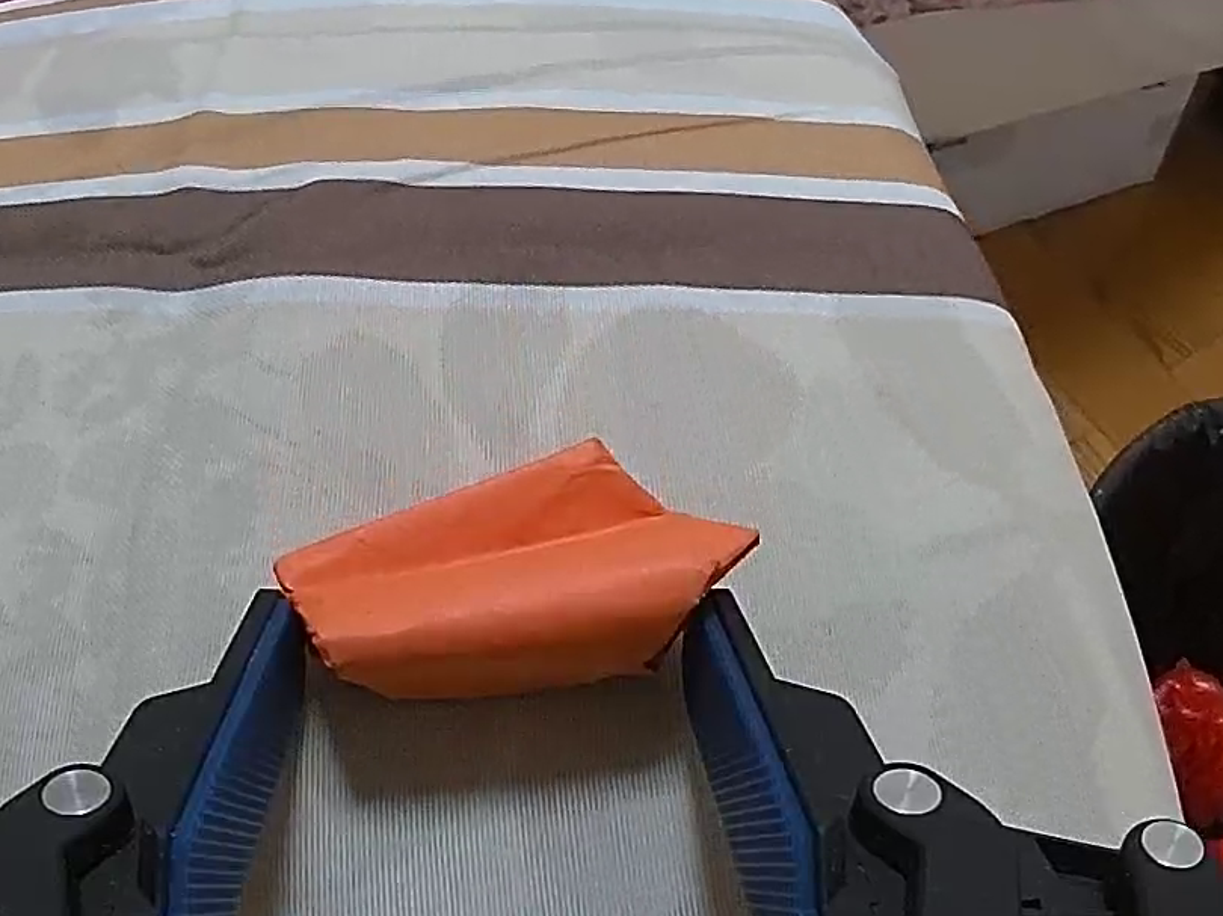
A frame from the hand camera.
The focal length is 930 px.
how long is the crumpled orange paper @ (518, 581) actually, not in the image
5.0 centimeters.
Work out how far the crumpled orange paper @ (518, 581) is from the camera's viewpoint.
10.7 centimeters.
